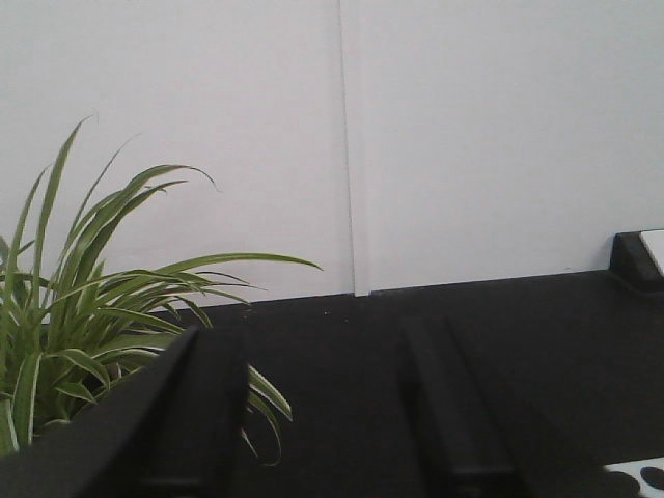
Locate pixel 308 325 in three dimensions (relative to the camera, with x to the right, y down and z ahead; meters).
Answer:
(-0.020, 0.152, 0.790)

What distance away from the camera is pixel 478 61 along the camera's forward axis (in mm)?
751

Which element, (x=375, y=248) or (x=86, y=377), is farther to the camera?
(x=375, y=248)

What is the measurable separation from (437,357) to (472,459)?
27 millimetres

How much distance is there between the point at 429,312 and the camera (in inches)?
31.79

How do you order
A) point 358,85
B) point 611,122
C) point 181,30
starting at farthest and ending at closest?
point 611,122
point 358,85
point 181,30

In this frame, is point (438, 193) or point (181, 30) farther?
point (438, 193)

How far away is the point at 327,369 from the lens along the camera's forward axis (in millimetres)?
686

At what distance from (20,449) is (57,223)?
803 mm

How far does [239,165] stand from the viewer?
77.8 centimetres

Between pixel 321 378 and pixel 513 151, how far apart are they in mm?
455

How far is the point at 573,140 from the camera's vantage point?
80.5 cm

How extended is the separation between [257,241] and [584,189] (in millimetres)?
536

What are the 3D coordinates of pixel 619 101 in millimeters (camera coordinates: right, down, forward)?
(454, -191, 788)

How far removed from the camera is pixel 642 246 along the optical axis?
84.1cm

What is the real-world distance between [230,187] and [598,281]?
623mm

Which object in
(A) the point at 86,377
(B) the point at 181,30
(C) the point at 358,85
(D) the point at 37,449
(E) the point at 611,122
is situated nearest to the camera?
(D) the point at 37,449

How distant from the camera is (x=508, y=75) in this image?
761 millimetres

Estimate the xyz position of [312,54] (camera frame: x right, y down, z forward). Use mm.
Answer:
(-12, -244, 728)

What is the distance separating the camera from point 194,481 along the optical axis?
0.072m

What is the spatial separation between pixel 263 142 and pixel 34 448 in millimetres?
717

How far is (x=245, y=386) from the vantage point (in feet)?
0.372
